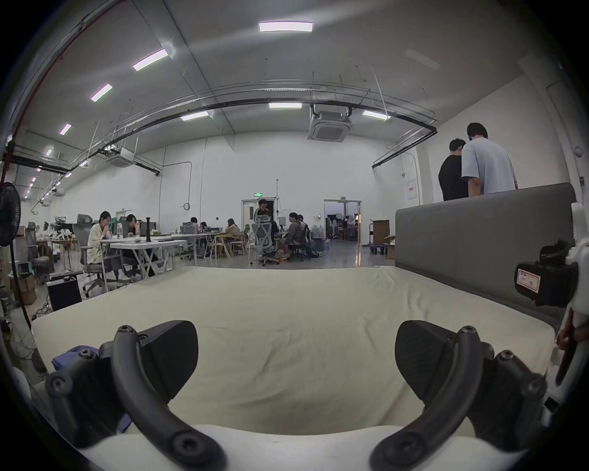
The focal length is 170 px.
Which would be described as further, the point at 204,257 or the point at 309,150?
the point at 309,150

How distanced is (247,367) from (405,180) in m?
9.324

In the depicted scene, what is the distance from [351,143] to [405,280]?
8.036m

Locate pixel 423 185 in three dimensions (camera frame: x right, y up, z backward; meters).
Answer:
(5.545, 2.160, -6.010)

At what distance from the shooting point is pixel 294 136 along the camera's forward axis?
7093 mm

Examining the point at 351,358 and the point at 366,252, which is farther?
the point at 366,252

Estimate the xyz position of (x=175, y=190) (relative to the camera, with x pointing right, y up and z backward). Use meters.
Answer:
(-5.652, 2.171, -6.856)

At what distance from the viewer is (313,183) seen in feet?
23.899

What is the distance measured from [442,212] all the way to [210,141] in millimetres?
8874

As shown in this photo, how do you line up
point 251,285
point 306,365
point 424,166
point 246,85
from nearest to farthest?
point 306,365 < point 251,285 < point 246,85 < point 424,166

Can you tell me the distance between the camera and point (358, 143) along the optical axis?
7246 millimetres

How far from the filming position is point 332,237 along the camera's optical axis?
776.3 cm

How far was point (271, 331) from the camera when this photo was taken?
0.525 meters

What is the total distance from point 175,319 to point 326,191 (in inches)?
291.19

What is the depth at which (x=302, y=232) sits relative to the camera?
4.550m

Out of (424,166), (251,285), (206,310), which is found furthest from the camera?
(424,166)

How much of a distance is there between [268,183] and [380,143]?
5.889 m

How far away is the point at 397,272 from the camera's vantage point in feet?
3.950

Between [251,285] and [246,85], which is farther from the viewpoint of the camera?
[246,85]

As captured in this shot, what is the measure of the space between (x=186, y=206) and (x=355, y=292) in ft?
26.891

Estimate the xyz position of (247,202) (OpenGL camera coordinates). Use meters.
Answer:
(-2.004, 1.444, -7.189)

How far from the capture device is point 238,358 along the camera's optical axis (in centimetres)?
37.7

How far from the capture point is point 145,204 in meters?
6.729
